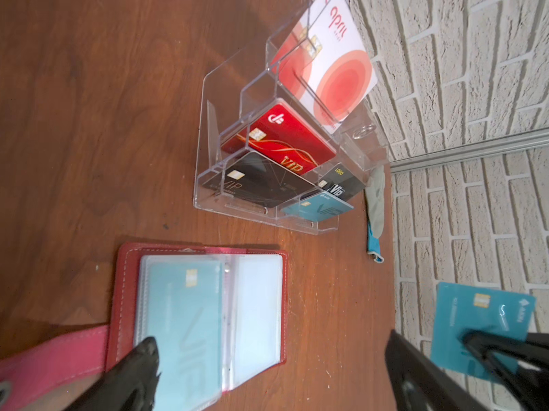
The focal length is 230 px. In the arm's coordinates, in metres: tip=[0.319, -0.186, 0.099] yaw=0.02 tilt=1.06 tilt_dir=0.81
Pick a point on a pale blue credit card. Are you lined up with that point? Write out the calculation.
Pale blue credit card: at (179, 288)
Going straight down, the gripper lands at: (168, 319)
Offset right in the image ≈ 0.005 m
Offset up in the image ≈ 0.017 m
Image right, in the arm's axes = (cos(yaw), sin(yaw)) = (cos(0.02), sin(0.02)) = (1.000, 0.020)
Image up, in the arm's axes = (-sin(yaw), cos(yaw)) = (-0.020, 1.000)
Move = offset right × image right + offset up × image up = 0.005 × (1.000, 0.020) + 0.017 × (-0.020, 1.000) = (0.005, 0.017) m
Target = tip + move = (0.319, -0.186) + (0.005, 0.017) = (0.324, -0.169) m
Length of the move = √(0.005² + 0.017²) = 0.018 m
Lined up (within 0.02 m)? 0.018 < 0.02, so yes
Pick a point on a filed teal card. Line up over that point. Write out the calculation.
Filed teal card: at (497, 311)
Going straight down, the gripper lands at: (168, 319)
Offset right in the image ≈ 0.162 m
Offset up in the image ≈ -0.001 m
Image right, in the arm's axes = (cos(yaw), sin(yaw)) = (cos(0.02), sin(0.02)) = (1.000, 0.020)
Image up, in the arm's axes = (-sin(yaw), cos(yaw)) = (-0.020, 1.000)
Move = offset right × image right + offset up × image up = 0.162 × (1.000, 0.020) + (-0.001) × (-0.020, 1.000) = (0.162, 0.002) m
Target = tip + move = (0.319, -0.186) + (0.162, 0.002) = (0.481, -0.184) m
Length of the move = √(0.162² + 0.002²) = 0.162 m
Lined up to begin with (within 0.02 m)? 0.162 ≥ 0.02, so no
